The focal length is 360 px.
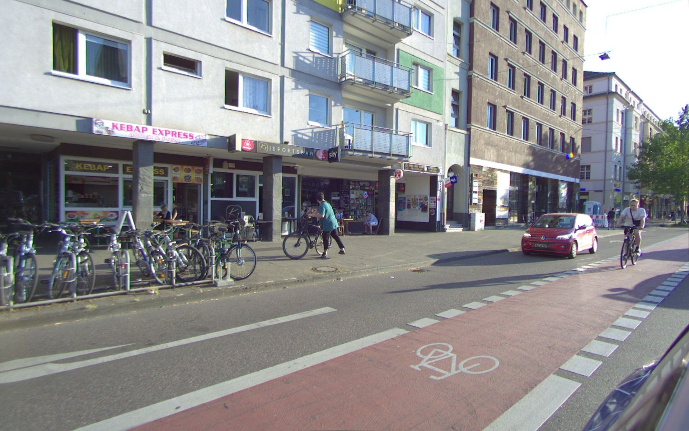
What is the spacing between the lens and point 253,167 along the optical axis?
15.3m

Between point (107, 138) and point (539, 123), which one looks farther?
point (539, 123)

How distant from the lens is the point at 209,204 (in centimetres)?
1411

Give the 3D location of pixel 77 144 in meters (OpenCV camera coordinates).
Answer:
(-8.40, -2.05, 11.39)

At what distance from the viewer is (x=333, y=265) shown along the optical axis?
8.74 m

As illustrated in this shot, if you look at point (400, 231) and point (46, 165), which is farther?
point (400, 231)

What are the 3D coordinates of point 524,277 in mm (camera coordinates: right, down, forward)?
(4206, 1447, 8129)

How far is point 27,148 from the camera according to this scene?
1248cm

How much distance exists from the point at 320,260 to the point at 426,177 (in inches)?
504

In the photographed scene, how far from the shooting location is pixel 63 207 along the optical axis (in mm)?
13471

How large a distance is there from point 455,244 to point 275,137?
26.2ft

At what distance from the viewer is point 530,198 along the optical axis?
2726 cm

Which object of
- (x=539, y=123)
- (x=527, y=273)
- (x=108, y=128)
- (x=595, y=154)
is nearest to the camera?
(x=527, y=273)

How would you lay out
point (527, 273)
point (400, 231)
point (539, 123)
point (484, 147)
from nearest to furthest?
point (527, 273), point (400, 231), point (484, 147), point (539, 123)

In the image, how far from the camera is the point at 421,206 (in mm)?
20893

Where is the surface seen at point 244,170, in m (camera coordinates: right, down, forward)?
(-4.03, -1.64, 15.02)

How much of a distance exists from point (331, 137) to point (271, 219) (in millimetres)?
4158

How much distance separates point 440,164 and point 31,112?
1694cm

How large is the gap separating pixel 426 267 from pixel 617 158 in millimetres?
46358

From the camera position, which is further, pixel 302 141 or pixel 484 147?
pixel 484 147

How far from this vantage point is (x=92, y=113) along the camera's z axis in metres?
9.52

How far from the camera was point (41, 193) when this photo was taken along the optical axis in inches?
519

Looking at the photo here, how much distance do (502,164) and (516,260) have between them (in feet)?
49.9
